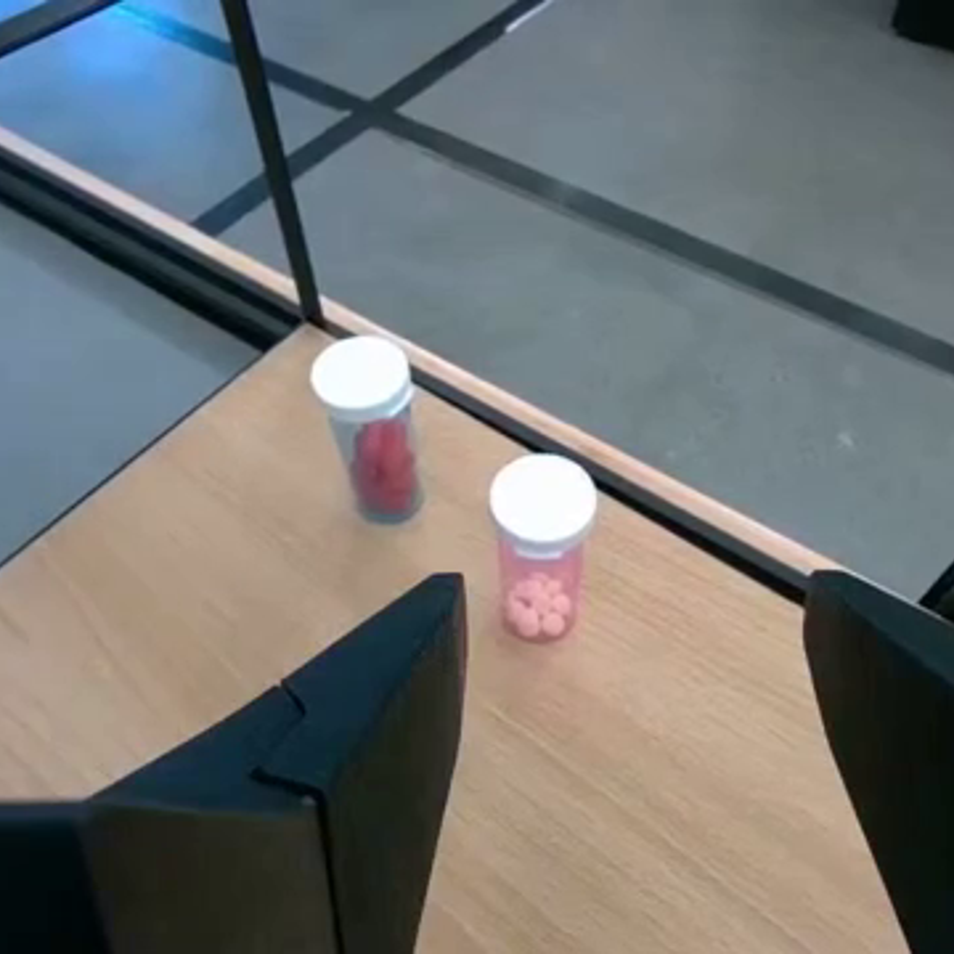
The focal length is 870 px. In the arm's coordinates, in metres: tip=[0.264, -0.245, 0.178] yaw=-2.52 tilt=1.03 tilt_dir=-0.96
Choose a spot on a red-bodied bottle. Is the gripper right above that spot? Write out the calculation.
Red-bodied bottle: pixel (369, 433)
Where the gripper would land: (607, 885)
Gap right in the image ~ -0.065 m
Gap up in the image ~ 0.102 m
Image right, in the arm's axes = (cos(yaw), sin(yaw)) = (cos(-2.52), sin(-2.52)) = (-0.813, -0.582)
Image up, in the arm's axes = (-sin(yaw), cos(yaw)) = (0.582, -0.813)
Move = gap right * image right + gap up * image up = -0.065 * (-0.813, -0.582) + 0.102 * (0.582, -0.813) = (0.112, -0.045) m
Target = tip + move = (0.264, -0.245) + (0.112, -0.045) = (0.376, -0.290) m
Distance to move = sqrt(0.112**2 + (-0.045)**2) = 0.121 m
Lined up (within 0.02 m)? 0.121 >= 0.02, so no
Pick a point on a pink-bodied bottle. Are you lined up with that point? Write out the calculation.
Pink-bodied bottle: pixel (539, 541)
Where the gripper would land: (607, 885)
Gap right in the image ~ -0.018 m
Gap up in the image ~ 0.061 m
Image right, in the arm's axes = (cos(yaw), sin(yaw)) = (cos(-2.52), sin(-2.52)) = (-0.813, -0.582)
Image up, in the arm's axes = (-sin(yaw), cos(yaw)) = (0.582, -0.813)
Move = gap right * image right + gap up * image up = -0.018 * (-0.813, -0.582) + 0.061 * (0.582, -0.813) = (0.050, -0.039) m
Target = tip + move = (0.264, -0.245) + (0.050, -0.039) = (0.314, -0.284) m
Distance to move = sqrt(0.050**2 + (-0.039)**2) = 0.063 m
Lined up (within 0.02 m)? 0.063 >= 0.02, so no
